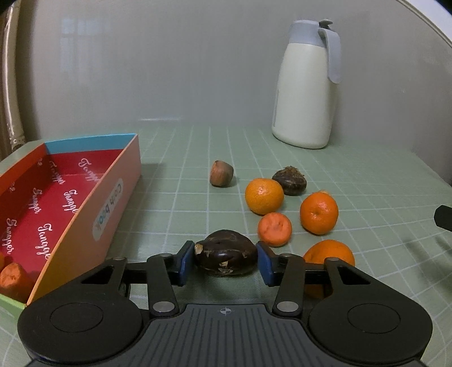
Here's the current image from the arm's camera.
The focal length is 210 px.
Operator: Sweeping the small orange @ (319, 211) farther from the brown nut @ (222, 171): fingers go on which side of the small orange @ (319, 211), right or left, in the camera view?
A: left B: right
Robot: A
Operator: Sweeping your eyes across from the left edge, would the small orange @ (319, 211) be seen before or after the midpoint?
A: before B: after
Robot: B
